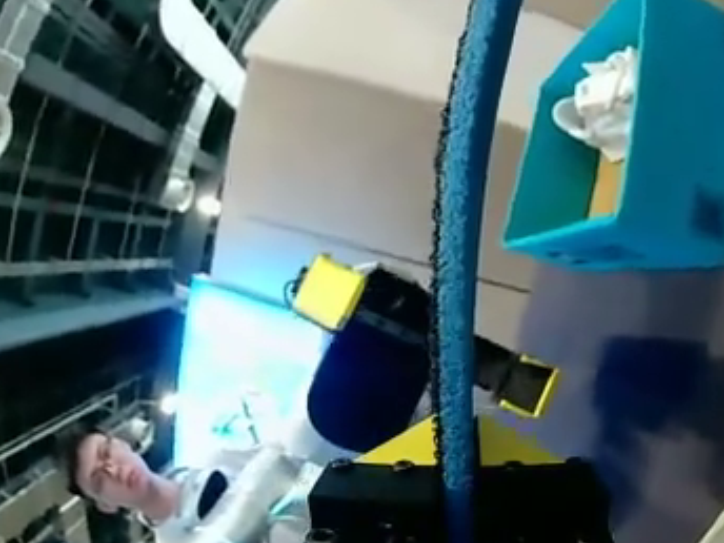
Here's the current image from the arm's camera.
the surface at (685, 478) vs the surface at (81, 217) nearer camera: the surface at (685, 478)
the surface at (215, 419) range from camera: 6 ft
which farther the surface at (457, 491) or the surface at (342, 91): the surface at (342, 91)
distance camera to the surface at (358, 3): 6 ft
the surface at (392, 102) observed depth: 5 ft
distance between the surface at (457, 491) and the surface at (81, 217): 21 ft
